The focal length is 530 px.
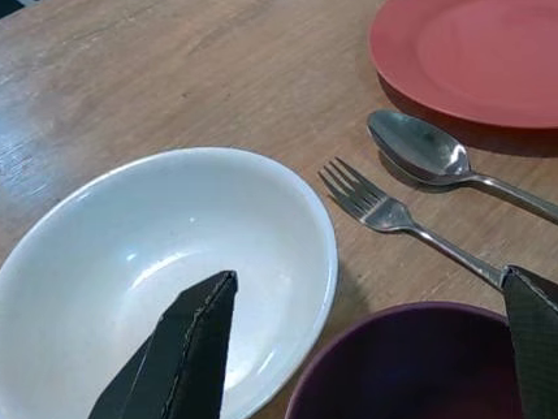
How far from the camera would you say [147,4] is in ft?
1.731

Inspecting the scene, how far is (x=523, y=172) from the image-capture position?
29.0 cm

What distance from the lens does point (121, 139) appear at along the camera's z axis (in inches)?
15.25

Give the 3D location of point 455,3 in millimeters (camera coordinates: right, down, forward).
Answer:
(140, -162, 407)

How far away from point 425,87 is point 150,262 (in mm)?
203

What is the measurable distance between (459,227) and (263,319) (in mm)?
114

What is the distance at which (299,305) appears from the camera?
236 mm

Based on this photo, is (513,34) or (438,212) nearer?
(438,212)

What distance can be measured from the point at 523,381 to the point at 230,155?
0.206 metres

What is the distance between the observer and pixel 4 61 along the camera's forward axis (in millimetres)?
503

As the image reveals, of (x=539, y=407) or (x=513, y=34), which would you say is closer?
(x=539, y=407)

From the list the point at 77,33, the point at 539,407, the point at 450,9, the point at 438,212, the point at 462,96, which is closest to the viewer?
the point at 539,407

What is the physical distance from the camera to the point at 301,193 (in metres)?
0.250

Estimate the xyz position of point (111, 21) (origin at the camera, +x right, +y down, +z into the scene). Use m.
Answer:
(-0.159, -0.180, 0.518)

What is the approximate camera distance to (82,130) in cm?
40.5

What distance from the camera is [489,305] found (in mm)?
241

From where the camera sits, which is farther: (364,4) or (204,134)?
(364,4)

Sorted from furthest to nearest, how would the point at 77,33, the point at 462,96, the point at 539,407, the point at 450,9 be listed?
the point at 77,33
the point at 450,9
the point at 462,96
the point at 539,407

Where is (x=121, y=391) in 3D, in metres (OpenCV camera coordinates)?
(-0.022, 0.026, 0.076)

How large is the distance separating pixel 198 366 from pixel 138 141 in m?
0.320

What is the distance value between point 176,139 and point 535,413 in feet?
1.051

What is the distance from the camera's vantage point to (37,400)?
21.7cm

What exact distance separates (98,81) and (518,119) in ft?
1.081
